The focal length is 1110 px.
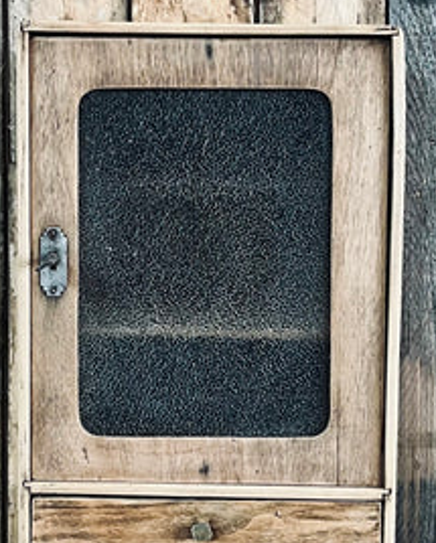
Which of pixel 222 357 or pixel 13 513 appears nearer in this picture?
pixel 222 357

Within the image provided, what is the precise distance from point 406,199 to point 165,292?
0.33 metres

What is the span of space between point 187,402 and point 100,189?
0.21m

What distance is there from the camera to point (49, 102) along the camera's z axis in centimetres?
100

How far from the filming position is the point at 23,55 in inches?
38.5

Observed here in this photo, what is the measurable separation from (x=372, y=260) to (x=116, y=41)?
308mm

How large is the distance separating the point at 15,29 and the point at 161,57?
0.27 metres

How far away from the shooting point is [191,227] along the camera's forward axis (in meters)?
1.02

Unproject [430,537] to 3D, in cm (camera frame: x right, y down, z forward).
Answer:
(23, 29, 124)

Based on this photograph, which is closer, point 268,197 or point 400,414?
point 268,197

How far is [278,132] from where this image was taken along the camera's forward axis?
1020 millimetres

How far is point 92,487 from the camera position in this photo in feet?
3.35

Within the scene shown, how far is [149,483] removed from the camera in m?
1.02

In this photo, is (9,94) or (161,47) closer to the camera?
(161,47)

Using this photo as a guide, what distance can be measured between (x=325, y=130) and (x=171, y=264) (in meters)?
0.19

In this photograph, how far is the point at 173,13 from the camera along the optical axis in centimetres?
121

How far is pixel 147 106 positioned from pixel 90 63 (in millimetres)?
64

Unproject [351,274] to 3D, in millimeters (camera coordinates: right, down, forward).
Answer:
(123, 2, 1025)

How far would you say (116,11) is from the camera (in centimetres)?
120

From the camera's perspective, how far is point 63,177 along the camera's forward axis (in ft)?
3.31

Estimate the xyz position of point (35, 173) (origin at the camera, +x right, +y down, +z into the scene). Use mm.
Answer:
(-167, -90, 1008)
